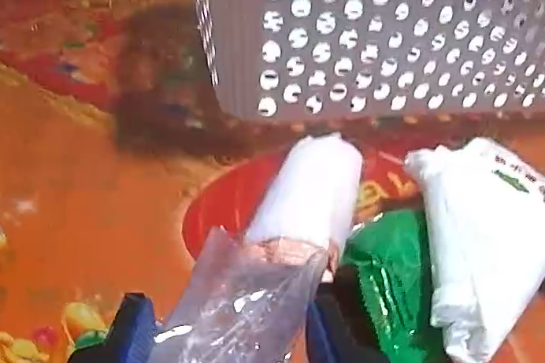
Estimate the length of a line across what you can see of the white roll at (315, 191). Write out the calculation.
Physical size ≈ 3.4 cm
Edges: (270, 183), (357, 200)
Size in pixels = sqrt((357 - 270)^2 + (200 - 183)^2) = 89 px
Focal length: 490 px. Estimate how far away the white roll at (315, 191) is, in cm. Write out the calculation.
Depth = focal length * physical size / size in pixels = 490 * 3.4 / 89 = 18.7 cm
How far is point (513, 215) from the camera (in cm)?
15.5
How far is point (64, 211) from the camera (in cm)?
20.7
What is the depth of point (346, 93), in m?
0.230
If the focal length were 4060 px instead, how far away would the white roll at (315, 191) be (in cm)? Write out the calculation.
Depth = focal length * physical size / size in pixels = 4060 * 3.4 / 89 = 155.1 cm
